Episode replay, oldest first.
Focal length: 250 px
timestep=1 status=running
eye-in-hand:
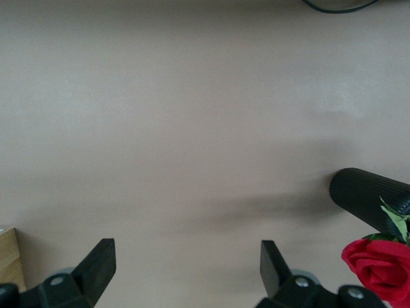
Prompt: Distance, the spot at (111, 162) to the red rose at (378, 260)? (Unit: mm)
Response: 518 millimeters

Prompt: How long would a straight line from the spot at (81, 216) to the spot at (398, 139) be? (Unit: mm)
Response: 760 millimeters

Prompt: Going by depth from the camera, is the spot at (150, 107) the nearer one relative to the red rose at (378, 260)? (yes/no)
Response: No

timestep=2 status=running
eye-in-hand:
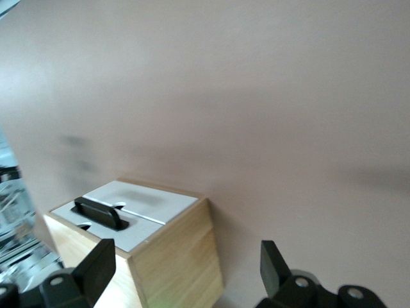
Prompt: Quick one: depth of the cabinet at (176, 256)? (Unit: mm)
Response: 458 millimeters

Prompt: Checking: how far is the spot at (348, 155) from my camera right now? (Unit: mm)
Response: 327 millimeters

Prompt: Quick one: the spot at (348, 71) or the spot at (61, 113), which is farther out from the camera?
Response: The spot at (61, 113)

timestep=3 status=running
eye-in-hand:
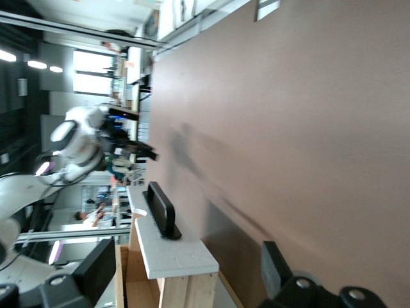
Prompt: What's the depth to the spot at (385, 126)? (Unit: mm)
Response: 217 millimeters

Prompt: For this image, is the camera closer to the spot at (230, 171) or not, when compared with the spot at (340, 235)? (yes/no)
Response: No

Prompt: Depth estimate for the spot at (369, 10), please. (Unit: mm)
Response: 235 millimeters

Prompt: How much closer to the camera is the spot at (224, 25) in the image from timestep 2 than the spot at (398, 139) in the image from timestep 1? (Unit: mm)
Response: 193 millimeters

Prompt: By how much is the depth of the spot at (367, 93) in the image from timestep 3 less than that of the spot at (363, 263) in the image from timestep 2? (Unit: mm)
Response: 132 millimeters

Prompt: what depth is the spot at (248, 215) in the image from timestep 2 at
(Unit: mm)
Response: 469 millimeters

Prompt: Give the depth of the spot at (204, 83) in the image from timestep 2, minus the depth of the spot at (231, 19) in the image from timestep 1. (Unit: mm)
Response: -103 millimeters

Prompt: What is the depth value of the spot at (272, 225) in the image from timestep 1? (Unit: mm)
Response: 588 millimeters

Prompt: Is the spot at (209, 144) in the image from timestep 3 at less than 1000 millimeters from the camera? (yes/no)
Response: Yes

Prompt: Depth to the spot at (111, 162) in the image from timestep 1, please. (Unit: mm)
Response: 570 millimeters

